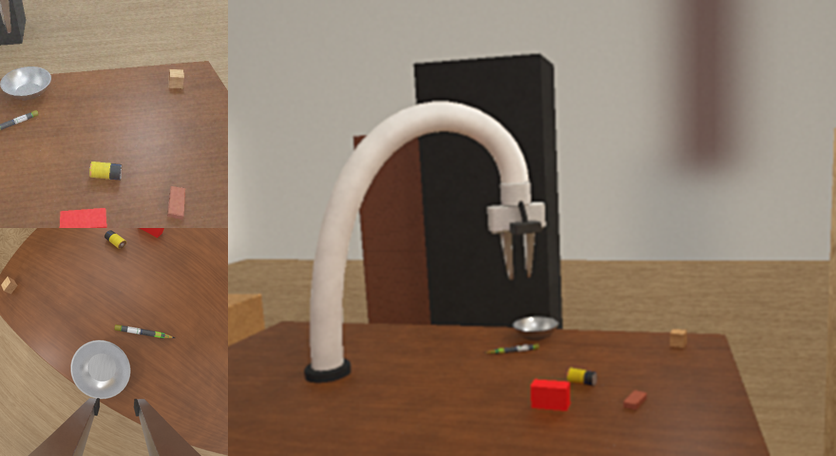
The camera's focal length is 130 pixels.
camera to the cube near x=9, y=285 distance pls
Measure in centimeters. 23.9 cm
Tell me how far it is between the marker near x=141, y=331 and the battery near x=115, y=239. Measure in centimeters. 21.3 cm
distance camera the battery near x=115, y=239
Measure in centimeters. 23.1 cm
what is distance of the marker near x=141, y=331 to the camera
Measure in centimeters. 24.2 cm
